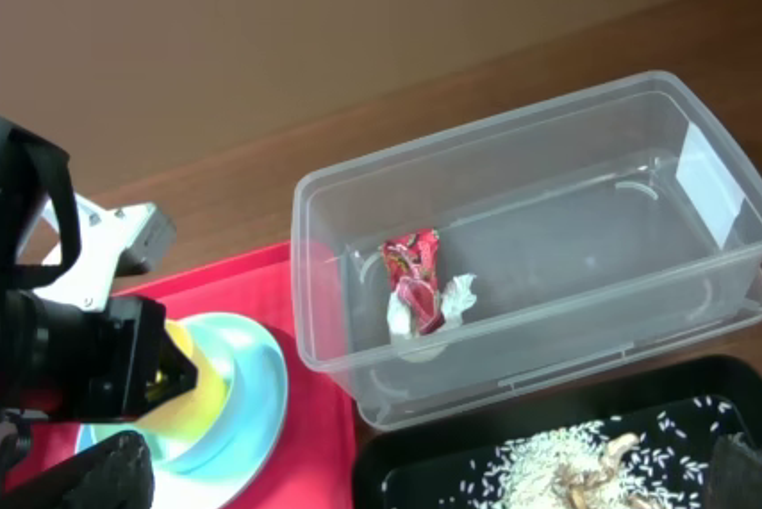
Give the lateral move that would center the gripper on the yellow cup near x=181, y=420. 0.172 m to the left.
